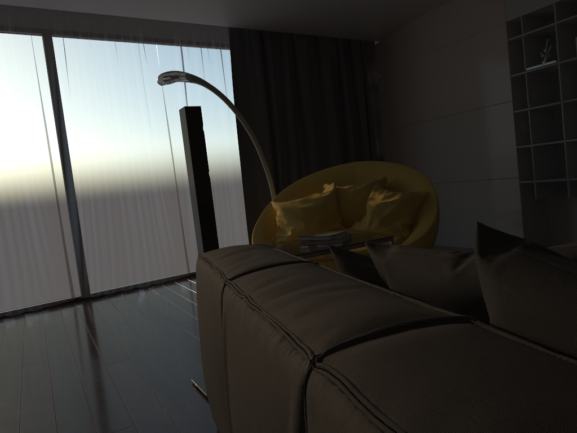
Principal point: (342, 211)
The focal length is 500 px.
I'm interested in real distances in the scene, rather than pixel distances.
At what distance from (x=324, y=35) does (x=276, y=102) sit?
0.99 metres

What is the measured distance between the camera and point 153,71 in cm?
502

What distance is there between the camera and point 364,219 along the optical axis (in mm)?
3842

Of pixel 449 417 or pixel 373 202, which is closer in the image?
pixel 449 417

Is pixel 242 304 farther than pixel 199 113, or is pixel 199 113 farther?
pixel 199 113

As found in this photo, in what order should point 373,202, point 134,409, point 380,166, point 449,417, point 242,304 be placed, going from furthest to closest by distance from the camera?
point 380,166, point 373,202, point 134,409, point 242,304, point 449,417

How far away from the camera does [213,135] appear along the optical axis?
17.8 ft

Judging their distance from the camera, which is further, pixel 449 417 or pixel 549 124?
pixel 549 124

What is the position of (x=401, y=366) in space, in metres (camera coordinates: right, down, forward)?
(0.07, 0.18, 0.56)

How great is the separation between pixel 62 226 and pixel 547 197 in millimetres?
4417

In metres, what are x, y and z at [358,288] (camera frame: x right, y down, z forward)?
(0.03, 0.15, 0.99)

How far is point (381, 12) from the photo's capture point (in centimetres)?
506

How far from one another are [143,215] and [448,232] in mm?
3188

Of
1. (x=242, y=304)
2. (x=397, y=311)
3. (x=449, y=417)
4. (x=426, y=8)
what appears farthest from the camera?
(x=426, y=8)

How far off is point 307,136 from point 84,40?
2395mm

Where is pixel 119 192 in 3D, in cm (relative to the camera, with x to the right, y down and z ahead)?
(-217, -18, 481)

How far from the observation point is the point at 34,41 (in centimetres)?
439

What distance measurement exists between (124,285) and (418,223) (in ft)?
9.78

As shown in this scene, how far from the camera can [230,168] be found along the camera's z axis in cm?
551

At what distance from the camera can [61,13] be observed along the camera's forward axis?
14.9 feet

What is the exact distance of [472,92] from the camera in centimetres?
486

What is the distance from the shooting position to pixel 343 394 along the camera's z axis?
1.84 feet

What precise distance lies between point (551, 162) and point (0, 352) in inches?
179
